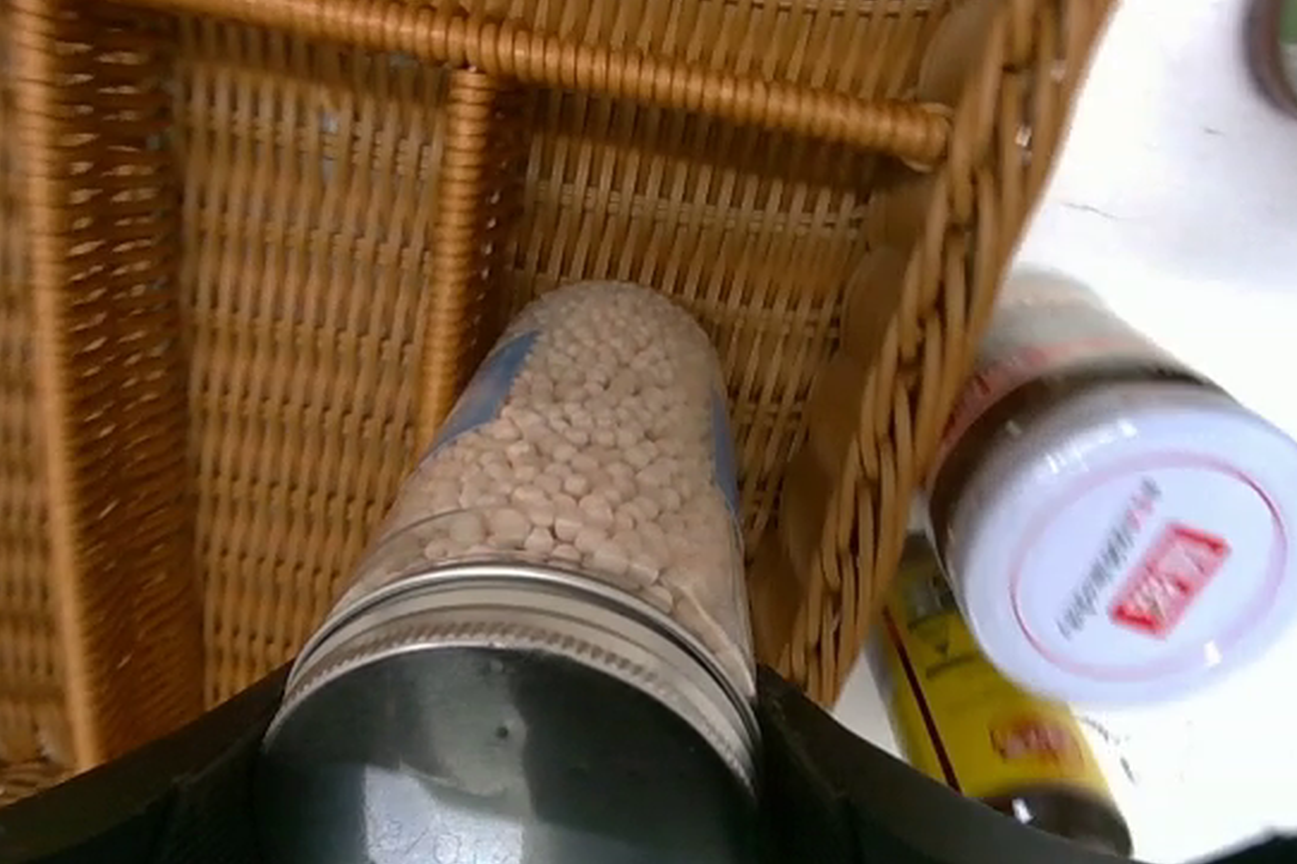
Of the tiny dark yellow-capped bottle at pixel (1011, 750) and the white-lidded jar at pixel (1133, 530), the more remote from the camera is the tiny dark yellow-capped bottle.
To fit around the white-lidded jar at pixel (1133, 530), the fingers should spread 2.7in.
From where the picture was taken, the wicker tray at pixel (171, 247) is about 9.3in away.
